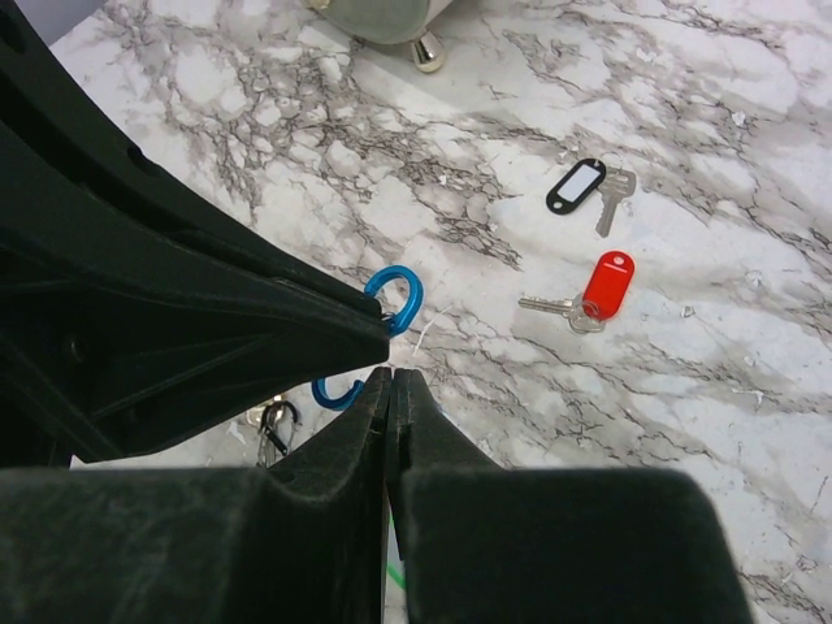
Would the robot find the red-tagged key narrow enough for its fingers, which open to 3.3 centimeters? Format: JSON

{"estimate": true}

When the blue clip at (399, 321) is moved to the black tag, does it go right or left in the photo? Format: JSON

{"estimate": "right"}

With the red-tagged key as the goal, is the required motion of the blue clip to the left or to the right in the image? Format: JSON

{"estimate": "right"}

